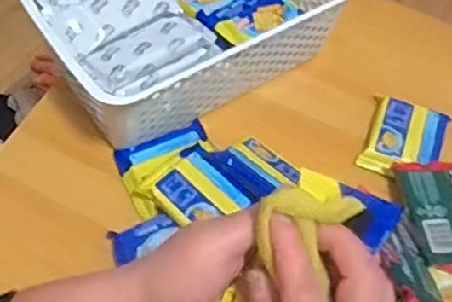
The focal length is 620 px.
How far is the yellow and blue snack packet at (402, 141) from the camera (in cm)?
64.1
